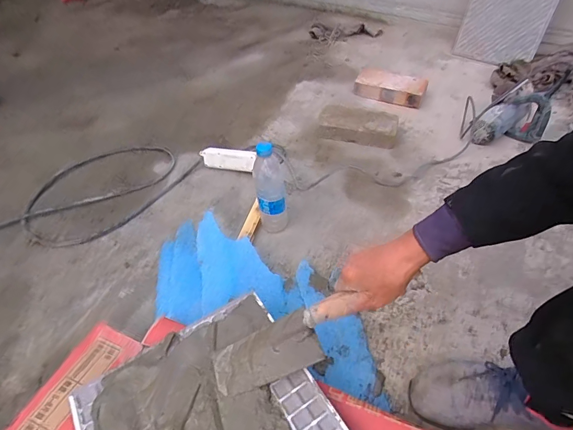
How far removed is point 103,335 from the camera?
0.638m

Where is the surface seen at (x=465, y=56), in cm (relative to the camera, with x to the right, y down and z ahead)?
(72.4, -64.0, 142.4)

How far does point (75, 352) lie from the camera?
0.625 m

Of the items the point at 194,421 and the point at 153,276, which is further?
the point at 153,276

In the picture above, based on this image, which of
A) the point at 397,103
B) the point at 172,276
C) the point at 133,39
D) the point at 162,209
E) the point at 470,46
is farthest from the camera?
the point at 133,39

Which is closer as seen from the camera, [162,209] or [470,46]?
[162,209]

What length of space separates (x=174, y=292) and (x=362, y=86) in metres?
0.906

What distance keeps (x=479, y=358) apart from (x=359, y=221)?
1.247 feet

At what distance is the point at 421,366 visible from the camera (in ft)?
2.053

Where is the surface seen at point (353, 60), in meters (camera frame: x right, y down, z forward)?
(0.277, -0.629, 1.479)

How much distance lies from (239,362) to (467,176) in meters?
0.789

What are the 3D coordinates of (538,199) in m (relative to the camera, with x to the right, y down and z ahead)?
(0.265, -0.016, 0.364)

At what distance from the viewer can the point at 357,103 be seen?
4.104ft

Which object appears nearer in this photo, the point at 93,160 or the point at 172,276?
the point at 172,276

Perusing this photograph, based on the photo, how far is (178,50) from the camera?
1.668 metres

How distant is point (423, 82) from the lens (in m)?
1.145

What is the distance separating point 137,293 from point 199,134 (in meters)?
0.523

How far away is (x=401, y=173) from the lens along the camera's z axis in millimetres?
957

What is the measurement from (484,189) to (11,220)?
40.04 inches

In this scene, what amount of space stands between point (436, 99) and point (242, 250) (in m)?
0.851

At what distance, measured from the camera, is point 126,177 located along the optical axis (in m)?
1.020

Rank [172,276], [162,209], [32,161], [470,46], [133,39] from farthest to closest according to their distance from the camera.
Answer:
[133,39], [470,46], [32,161], [162,209], [172,276]

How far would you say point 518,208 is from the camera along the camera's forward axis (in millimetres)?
374
